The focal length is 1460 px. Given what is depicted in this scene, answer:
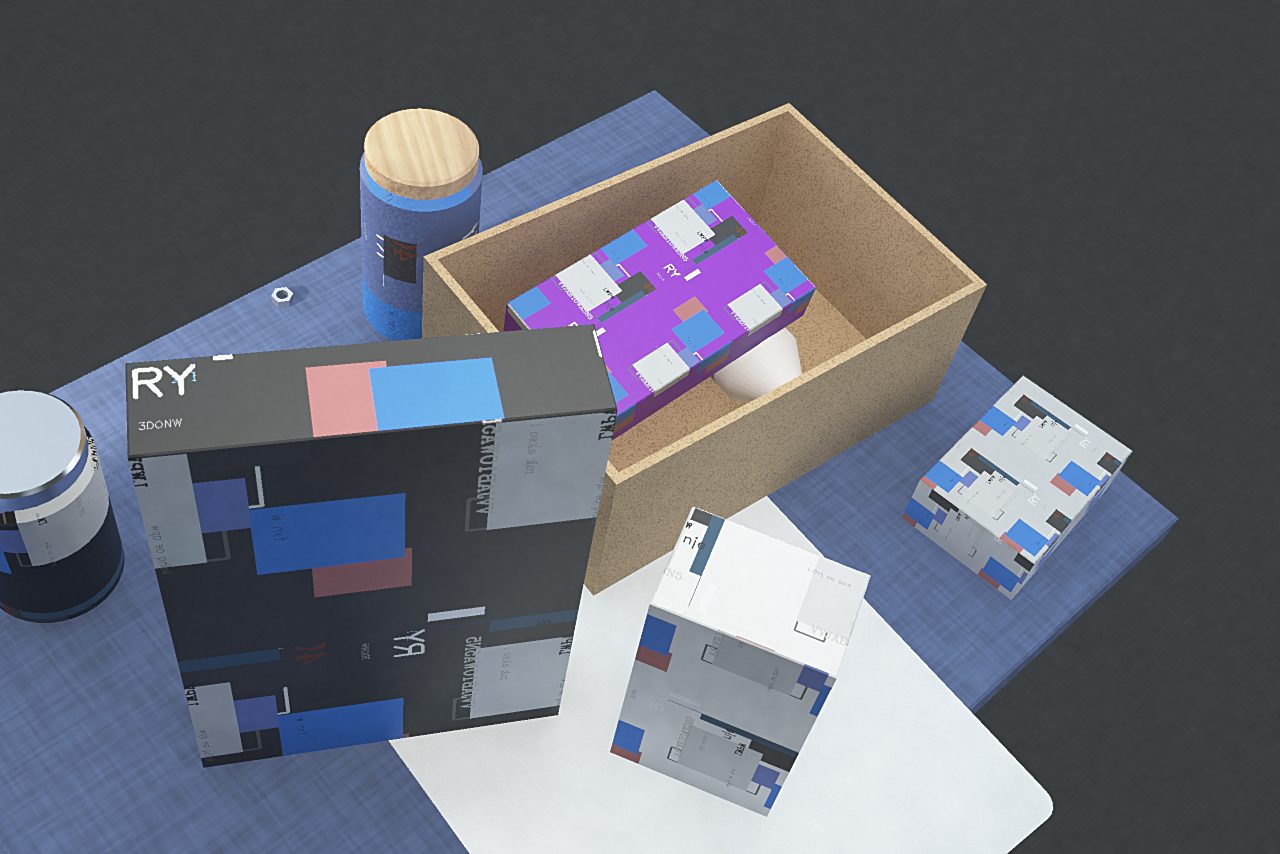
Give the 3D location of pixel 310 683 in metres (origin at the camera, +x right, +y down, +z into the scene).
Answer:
(-0.170, 0.132, 0.754)

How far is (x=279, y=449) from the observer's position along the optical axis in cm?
59.3

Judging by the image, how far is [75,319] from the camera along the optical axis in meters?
1.78

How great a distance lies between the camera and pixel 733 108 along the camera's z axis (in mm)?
2181

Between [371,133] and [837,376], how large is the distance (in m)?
0.33

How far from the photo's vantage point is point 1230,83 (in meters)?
2.38

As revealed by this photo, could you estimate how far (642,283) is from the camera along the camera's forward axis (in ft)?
3.06

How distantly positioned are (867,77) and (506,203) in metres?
1.31

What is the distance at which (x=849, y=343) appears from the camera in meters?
1.06

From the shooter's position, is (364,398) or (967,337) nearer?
(364,398)

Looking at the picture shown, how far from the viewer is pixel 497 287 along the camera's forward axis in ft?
3.14

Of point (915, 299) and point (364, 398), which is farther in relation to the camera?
point (915, 299)

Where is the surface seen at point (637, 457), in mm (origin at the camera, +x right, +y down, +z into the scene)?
(-2, 20, 969)

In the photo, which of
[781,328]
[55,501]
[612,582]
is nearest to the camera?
[55,501]

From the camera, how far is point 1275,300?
2082mm

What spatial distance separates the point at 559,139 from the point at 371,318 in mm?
248

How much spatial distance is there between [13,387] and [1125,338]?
142.6cm

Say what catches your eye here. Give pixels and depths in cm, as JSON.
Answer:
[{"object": "jar", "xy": [413, 209], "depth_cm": 89.8}]
